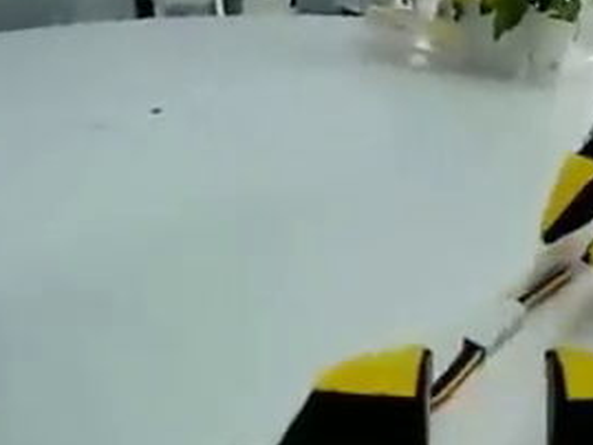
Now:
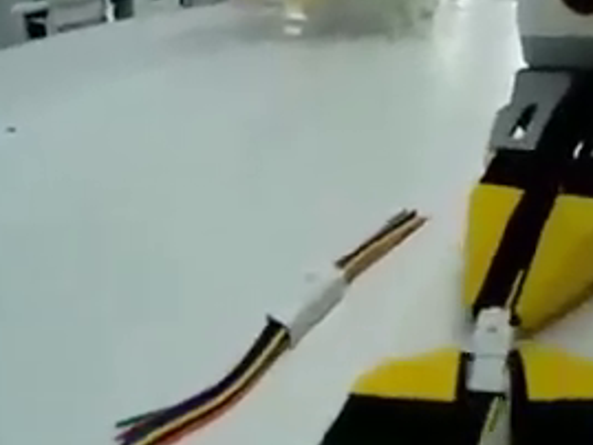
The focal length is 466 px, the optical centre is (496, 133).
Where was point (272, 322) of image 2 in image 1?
[467, 342]
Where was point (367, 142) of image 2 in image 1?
[514, 188]
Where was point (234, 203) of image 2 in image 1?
[404, 228]
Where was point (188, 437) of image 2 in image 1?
hidden
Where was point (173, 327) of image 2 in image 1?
[362, 334]
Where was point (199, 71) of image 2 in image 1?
[336, 86]
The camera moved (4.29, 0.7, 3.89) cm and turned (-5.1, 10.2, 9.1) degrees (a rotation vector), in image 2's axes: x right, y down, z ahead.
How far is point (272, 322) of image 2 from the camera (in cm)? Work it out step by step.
Same point in image 1: (467, 342)
Lens distortion: too large to triangulate
Depth: about 12.8 cm
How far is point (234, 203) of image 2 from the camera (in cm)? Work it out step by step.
Same point in image 1: (404, 228)
Lens distortion: too large to triangulate
Depth: about 20.5 cm
